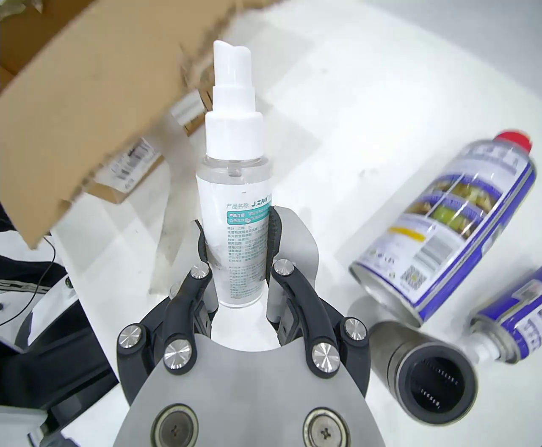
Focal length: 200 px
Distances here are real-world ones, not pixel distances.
Euclidean pixel (77, 78)–pixel (63, 382) = 87.8 cm
farther from lens, pixel (63, 382) or pixel (406, 168) = pixel (63, 382)
pixel (166, 206) depth = 27.8 cm
pixel (153, 274) observed depth = 26.0 cm
pixel (89, 349) z distance from camera = 67.7 cm
pixel (157, 281) distance from viewpoint = 25.6 cm
pixel (77, 78) depth value = 12.0 cm
